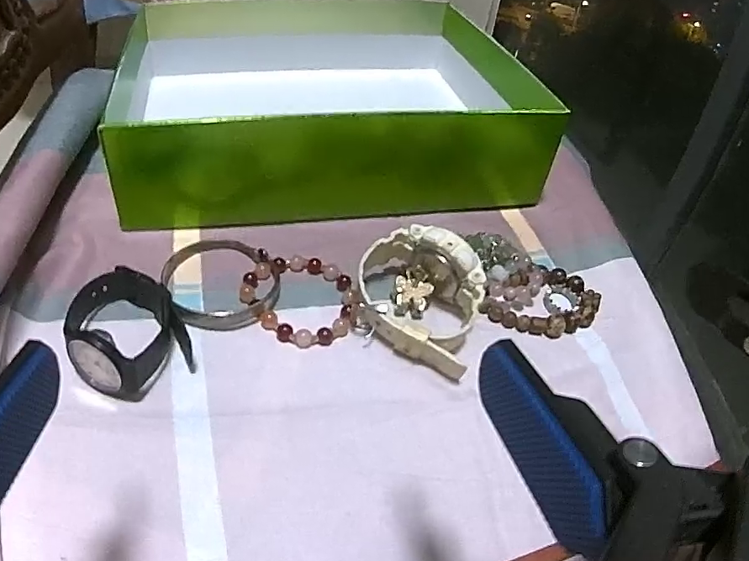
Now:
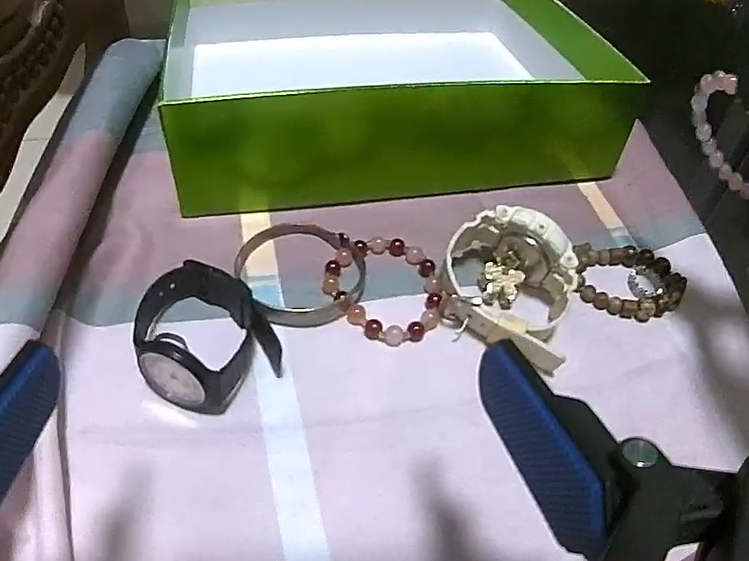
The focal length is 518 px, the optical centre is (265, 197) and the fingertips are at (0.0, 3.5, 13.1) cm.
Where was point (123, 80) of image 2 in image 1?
[81, 105]
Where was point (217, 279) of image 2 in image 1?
[143, 284]
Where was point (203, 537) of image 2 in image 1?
[114, 508]
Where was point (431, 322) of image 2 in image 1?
[341, 329]
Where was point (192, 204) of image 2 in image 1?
[132, 219]
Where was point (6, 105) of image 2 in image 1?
out of view
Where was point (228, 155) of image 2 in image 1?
[170, 176]
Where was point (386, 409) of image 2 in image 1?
[291, 404]
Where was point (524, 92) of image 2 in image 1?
[454, 122]
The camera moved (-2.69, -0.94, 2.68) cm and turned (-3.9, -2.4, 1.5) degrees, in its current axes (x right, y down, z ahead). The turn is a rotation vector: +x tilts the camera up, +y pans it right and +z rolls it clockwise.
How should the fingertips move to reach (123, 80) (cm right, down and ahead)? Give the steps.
In image 1: (81, 105)
Lens distortion: too large to triangulate
Depth ≈ 32.4 cm
Right of the camera ≈ -9.3 cm
Down from the camera ≈ -7.7 cm
Offset = (right, down, depth) - fingertips = (-9.3, -7.7, 32.4) - (0.0, 3.5, 13.1) = (-9.3, -11.2, 19.3) cm
Is that point where the fingertips would close? no
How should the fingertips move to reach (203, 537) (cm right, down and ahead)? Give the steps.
In image 1: (114, 508)
Lens distortion: large, but it has little effect on this depth
With the camera's turn undone = (114, 508) rotated by (3.9, 2.4, -1.5) degrees = (150, 462)
Shift in y = 462 - 537 = -75 px
Pixels from centre = 462 - 197 = 265 px
Depth = (focal length × move down - pixels from centre × move ahead) / shift = (518 × (-0.94) - 265 × 2.68) / (-75) = (-486.92 - 710.2) / (-75) = -1197.12 / (-75) = 16.0 cm
Right of the camera ≈ -2.3 cm
Down from the camera ≈ 12.6 cm
Offset = (right, down, depth) - fingertips = (-2.3, 12.6, 16.0) - (0.0, 3.5, 13.1) = (-2.3, 9.1, 2.9) cm
Is that point where the fingertips would close? no
